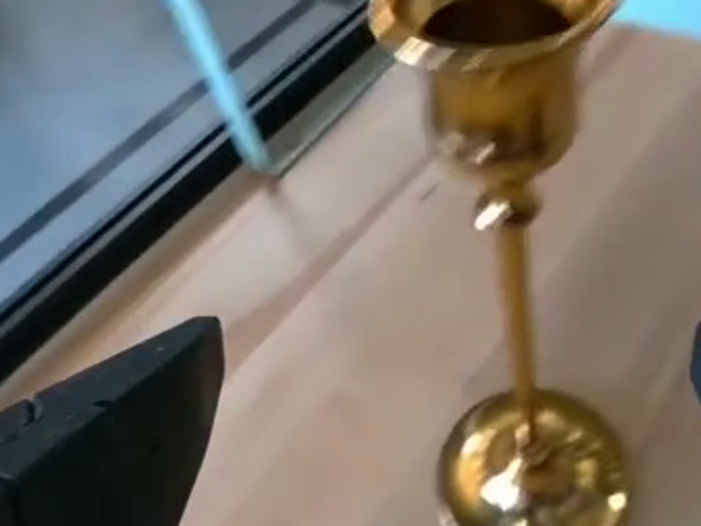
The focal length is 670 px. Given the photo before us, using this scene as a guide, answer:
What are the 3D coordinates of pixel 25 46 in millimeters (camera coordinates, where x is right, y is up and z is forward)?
(-1107, 743, 2335)

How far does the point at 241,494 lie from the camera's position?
25.9cm

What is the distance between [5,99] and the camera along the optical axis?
6.990 feet

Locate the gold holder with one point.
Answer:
(508,241)

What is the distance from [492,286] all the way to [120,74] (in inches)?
79.62

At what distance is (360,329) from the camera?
29.3cm

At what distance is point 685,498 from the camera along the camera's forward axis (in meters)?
0.217

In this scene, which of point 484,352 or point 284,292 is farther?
point 284,292

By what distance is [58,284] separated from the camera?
32.8 centimetres

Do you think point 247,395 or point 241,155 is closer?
point 247,395

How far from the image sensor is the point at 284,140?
1.261 ft

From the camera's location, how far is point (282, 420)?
0.275 meters

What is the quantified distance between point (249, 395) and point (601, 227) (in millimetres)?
172

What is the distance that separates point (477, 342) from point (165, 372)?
20.2 cm

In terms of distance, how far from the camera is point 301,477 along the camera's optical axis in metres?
0.257

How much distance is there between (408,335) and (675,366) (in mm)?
106

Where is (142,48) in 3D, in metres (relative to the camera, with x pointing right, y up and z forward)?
(-0.653, 0.681, 2.140)

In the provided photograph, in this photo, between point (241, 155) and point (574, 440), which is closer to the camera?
point (574, 440)
